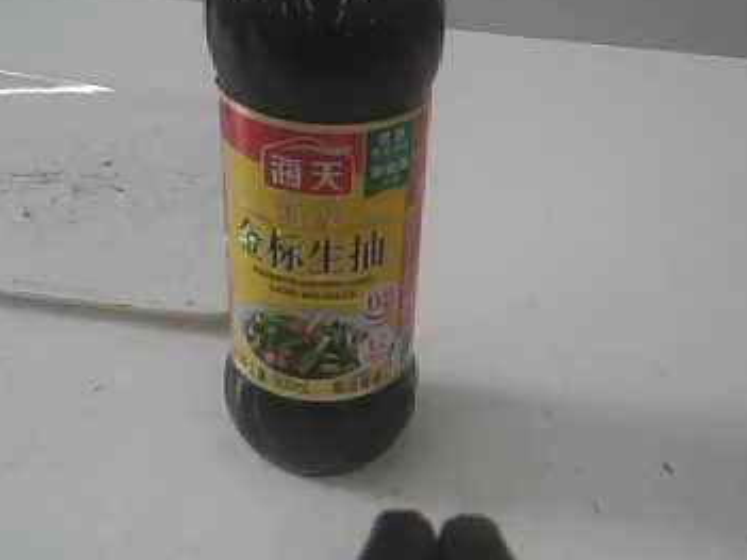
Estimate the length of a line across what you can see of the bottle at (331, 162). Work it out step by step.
Physical span ≈ 5.4 cm
Endpoints: (224, 162), (424, 162)
Span in the image = 424 - 224 = 200 px
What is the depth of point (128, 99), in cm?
58.1
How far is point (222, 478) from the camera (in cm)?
35.1
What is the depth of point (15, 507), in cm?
33.5
